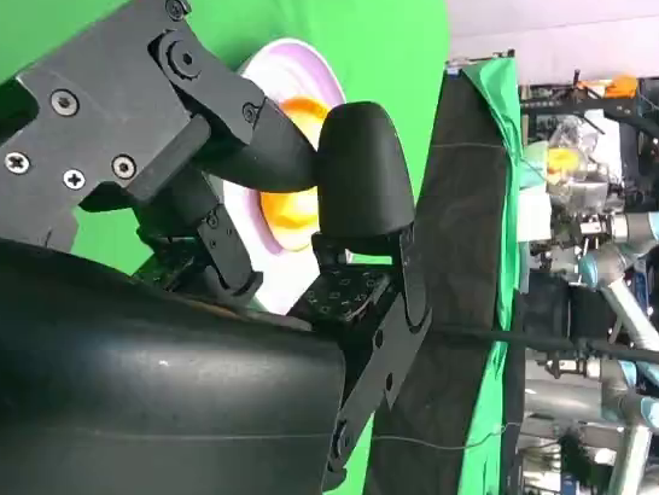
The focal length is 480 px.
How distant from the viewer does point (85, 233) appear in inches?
9.01

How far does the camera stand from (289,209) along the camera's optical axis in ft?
1.05

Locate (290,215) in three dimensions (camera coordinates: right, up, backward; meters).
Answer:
(-0.026, 0.022, -0.322)

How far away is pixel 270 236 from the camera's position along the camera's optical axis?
33.0 cm

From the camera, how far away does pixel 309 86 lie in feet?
1.17

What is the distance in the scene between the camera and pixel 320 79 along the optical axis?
1.178ft

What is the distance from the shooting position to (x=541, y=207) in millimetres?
1166

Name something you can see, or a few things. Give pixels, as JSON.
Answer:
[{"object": "plate", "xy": [292, 59]}]

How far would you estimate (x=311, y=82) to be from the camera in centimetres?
35.7

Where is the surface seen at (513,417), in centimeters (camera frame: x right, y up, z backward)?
(42.6, -39.4, -108.3)

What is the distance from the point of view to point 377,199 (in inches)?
4.89
